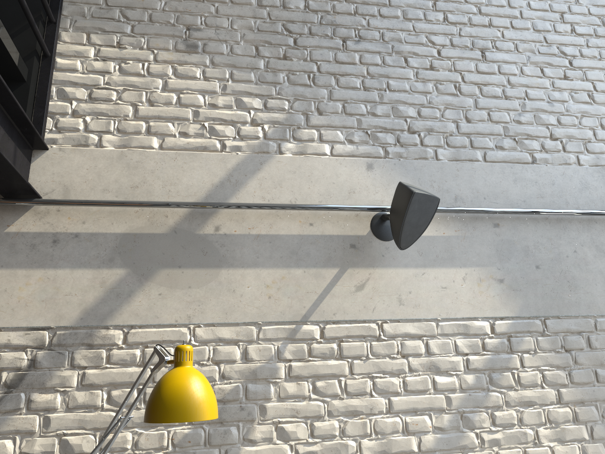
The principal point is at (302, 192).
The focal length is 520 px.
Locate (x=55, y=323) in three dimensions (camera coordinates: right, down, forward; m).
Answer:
(-0.98, 0.52, 2.08)

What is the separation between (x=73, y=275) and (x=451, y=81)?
2103 mm

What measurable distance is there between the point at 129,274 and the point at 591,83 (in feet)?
8.86

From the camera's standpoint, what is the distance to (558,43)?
3.06 metres

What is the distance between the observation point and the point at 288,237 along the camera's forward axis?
7.79 feet

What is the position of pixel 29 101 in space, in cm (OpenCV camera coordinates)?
(-118, -40, 226)

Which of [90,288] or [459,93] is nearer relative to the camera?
[90,288]

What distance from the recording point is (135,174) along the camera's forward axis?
2.34 m

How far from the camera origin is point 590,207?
2722 mm

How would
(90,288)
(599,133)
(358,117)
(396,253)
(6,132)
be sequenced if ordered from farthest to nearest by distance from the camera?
(599,133)
(358,117)
(396,253)
(90,288)
(6,132)

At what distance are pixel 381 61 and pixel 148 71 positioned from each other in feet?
3.94

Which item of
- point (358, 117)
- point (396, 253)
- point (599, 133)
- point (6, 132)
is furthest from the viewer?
point (599, 133)

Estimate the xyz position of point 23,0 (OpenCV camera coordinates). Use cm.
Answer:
(-109, -76, 205)

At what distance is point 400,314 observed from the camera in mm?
2351

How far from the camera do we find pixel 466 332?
2.38 metres

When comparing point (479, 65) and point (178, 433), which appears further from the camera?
point (479, 65)

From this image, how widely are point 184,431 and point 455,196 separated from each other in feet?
5.32

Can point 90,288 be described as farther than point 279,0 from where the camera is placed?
No

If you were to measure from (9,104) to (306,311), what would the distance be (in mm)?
1429

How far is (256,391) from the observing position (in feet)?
7.00

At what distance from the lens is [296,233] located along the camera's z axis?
2.39 meters

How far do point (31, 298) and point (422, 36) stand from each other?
232 centimetres

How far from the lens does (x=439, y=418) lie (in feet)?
7.34
